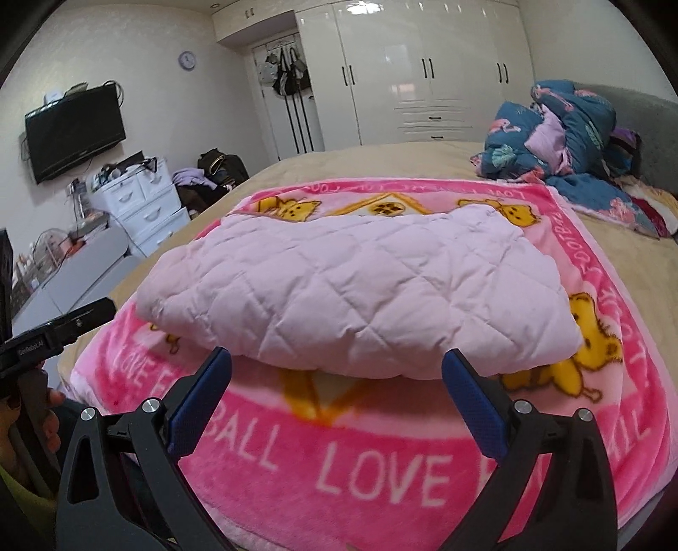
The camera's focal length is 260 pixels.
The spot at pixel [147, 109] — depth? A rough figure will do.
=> Roughly 136 centimetres.
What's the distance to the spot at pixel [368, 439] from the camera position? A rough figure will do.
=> The spot at pixel [368, 439] sits about 21 centimetres away.
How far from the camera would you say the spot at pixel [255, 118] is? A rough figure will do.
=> 295 centimetres or so.
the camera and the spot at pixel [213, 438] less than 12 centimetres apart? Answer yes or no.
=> No.
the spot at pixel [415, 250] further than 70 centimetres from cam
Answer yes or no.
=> No.
